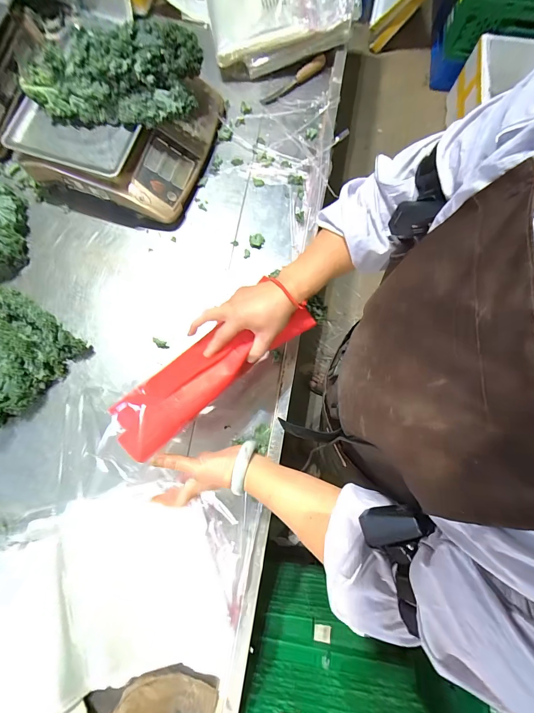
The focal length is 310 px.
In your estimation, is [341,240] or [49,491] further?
[49,491]

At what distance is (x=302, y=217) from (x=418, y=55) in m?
1.656

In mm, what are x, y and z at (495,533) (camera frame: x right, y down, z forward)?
(130, 100, 175)

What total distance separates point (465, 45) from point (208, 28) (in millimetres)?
1170

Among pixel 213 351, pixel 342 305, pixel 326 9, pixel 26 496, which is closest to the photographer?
pixel 213 351

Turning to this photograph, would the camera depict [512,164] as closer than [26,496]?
Yes

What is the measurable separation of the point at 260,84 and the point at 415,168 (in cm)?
61.6

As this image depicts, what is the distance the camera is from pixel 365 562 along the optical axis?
1.014ft

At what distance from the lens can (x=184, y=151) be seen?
660 millimetres

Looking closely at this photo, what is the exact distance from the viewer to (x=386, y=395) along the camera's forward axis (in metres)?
0.281

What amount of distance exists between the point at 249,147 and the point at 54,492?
0.831m

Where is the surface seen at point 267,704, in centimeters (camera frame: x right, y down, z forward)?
(0.0, 65.0, 57.6)

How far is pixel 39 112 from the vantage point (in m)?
0.598

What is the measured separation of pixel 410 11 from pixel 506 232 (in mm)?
1781

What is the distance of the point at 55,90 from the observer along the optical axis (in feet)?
1.900

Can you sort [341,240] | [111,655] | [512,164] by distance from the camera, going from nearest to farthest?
[512,164] → [341,240] → [111,655]

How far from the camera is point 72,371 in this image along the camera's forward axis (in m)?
0.617

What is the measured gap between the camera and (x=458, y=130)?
295 millimetres

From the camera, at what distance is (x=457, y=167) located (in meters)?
0.289

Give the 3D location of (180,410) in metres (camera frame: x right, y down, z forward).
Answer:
(-0.124, 0.078, 0.442)

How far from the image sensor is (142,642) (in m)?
0.529

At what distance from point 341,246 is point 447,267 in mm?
180
